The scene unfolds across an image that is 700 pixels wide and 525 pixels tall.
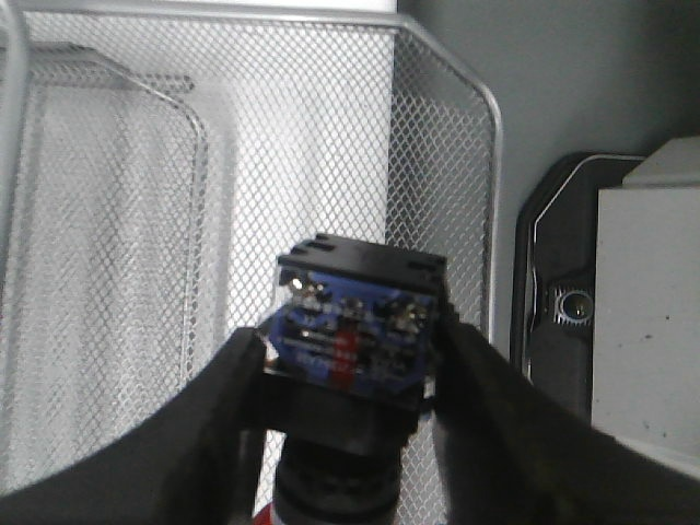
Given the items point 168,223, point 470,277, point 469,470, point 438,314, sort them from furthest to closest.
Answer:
point 168,223 → point 470,277 → point 438,314 → point 469,470

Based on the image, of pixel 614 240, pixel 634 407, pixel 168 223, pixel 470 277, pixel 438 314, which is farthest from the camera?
pixel 614 240

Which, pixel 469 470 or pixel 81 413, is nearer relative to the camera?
pixel 469 470

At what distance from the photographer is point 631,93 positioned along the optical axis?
40.83 inches

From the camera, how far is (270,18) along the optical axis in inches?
7.66

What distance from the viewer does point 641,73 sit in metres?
1.04

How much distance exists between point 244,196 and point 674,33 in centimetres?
108.1

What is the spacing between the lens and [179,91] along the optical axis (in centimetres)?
29.2

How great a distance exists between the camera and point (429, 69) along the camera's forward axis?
0.834 feet

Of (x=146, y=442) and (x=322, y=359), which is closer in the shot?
(x=146, y=442)

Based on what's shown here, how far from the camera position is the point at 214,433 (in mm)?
79

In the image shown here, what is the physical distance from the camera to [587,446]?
0.07 meters

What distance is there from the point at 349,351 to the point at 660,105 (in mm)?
1123

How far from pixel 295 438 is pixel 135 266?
0.22m

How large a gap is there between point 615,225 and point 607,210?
40 millimetres

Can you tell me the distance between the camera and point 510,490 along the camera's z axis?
71mm

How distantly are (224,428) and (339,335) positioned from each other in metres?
0.03

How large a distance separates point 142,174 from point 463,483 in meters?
0.26

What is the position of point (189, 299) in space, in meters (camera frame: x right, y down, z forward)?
(-0.089, 0.034, 0.298)

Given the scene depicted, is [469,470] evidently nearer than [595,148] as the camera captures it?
Yes

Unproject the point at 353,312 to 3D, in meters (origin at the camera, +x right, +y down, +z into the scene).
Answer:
(0.001, 0.015, 0.109)

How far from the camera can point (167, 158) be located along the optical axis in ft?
0.98

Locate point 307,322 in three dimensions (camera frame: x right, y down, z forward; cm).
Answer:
(-0.9, 1.7, 11.1)
